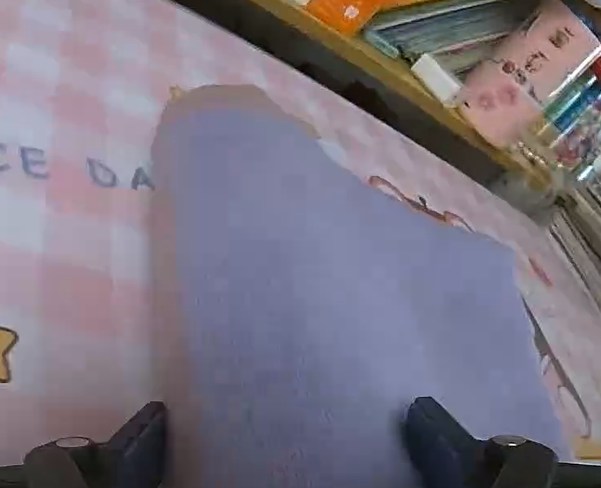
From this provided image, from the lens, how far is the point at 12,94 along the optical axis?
228 millimetres

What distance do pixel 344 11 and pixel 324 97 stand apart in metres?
0.08

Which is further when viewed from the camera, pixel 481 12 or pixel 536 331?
pixel 481 12

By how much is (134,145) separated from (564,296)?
19.14 inches

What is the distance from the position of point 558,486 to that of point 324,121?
38.3 centimetres

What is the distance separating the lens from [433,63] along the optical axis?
1.868 ft

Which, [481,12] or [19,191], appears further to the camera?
[481,12]

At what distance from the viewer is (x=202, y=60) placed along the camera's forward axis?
376 millimetres

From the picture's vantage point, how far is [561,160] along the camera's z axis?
0.74 metres

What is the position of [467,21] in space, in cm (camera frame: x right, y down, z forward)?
(17.3, -23.1, 58.7)

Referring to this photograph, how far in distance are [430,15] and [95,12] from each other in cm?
36.5

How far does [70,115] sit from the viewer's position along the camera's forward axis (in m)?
0.24

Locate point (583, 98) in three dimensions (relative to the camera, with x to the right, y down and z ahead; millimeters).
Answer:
(365, -190, 715)

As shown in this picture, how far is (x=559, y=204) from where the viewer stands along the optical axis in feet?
2.36

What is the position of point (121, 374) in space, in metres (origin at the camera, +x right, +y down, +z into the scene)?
(-0.054, 0.039, 0.176)

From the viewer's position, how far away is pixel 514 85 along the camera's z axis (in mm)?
578

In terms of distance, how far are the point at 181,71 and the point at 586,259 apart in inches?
21.14

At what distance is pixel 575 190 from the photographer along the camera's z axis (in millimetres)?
708

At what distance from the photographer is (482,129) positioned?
605 millimetres

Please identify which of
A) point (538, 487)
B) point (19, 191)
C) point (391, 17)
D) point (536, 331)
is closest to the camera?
point (538, 487)

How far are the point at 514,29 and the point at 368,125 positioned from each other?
241 mm

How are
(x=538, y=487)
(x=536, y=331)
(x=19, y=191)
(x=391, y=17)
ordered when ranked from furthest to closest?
1. (x=391, y=17)
2. (x=536, y=331)
3. (x=19, y=191)
4. (x=538, y=487)
